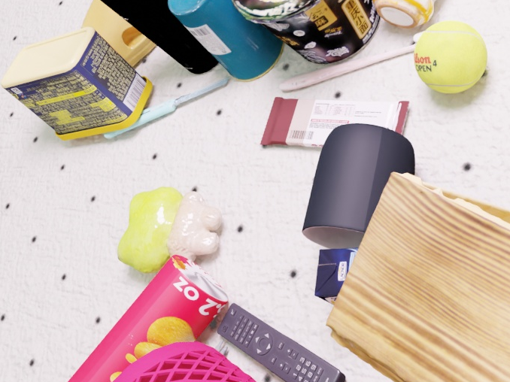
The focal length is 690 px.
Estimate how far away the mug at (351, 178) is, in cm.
60.4
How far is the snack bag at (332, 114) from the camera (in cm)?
68.2
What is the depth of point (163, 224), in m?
0.676
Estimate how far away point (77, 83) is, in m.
0.780
